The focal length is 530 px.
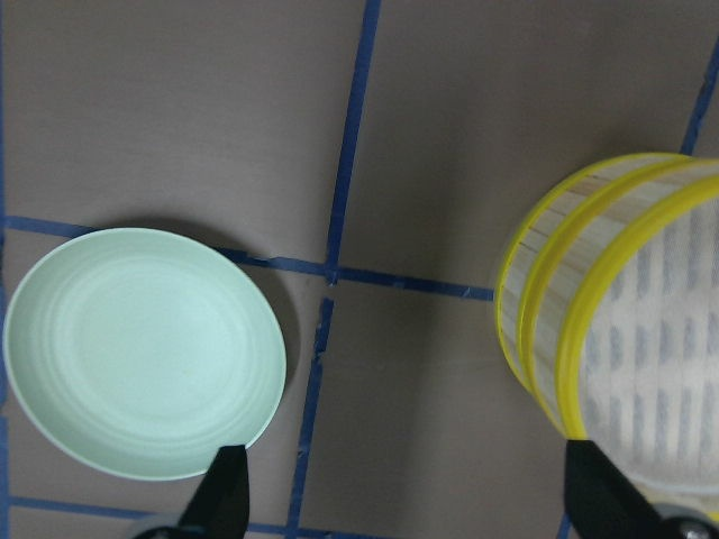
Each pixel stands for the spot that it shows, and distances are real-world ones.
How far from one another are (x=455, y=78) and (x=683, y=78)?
16.6 centimetres

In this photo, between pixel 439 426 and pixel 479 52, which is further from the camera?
pixel 439 426

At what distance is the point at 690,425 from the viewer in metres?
0.366

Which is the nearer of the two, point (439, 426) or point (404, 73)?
point (404, 73)

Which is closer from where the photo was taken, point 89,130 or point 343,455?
point 89,130

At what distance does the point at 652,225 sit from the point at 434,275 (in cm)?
16.7

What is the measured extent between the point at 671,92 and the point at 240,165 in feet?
1.041

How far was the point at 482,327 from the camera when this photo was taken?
436mm

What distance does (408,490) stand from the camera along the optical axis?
0.489 m

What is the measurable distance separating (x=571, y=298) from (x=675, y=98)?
0.188 meters

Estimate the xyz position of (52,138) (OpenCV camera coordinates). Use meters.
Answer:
(-0.224, -0.092, 0.371)

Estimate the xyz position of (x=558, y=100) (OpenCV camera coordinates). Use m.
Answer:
(0.137, -0.121, 0.379)

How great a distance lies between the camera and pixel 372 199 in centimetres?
39.7

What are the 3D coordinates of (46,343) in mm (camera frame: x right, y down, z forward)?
(-248, 58, 403)

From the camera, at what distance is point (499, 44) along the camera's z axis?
36.4cm

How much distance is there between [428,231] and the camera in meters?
0.407

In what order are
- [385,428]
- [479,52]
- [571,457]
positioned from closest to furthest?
1. [571,457]
2. [479,52]
3. [385,428]

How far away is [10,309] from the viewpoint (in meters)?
0.381

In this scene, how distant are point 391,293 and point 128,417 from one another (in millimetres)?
239

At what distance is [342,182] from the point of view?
0.392m

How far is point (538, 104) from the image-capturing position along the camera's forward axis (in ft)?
1.244

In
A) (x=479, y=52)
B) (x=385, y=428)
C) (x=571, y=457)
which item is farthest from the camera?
(x=385, y=428)

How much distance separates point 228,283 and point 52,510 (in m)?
0.280
